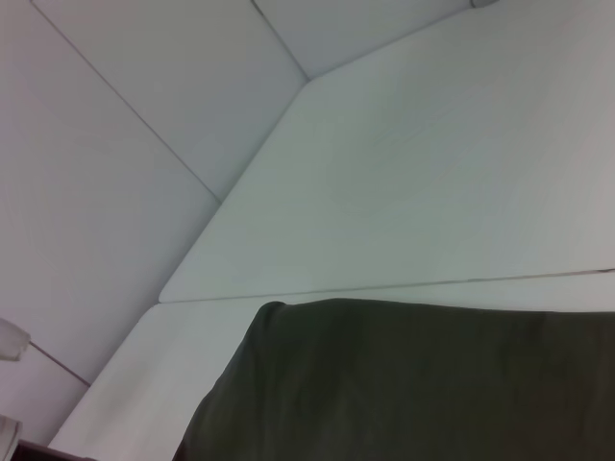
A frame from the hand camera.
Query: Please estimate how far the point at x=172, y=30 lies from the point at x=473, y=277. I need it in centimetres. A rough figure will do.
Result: 76
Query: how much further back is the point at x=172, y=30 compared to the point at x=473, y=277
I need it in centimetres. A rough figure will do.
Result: 52
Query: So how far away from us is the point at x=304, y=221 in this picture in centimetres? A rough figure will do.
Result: 81
